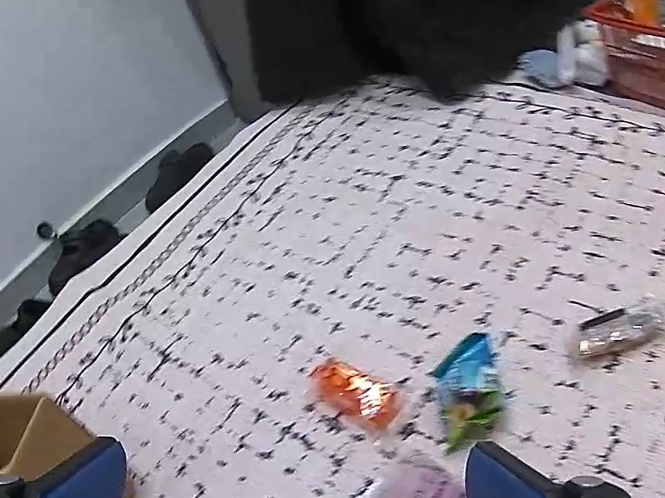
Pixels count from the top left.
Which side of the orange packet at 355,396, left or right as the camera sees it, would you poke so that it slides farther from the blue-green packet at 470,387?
right

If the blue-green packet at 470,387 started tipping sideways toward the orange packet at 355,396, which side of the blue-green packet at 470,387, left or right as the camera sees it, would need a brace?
left

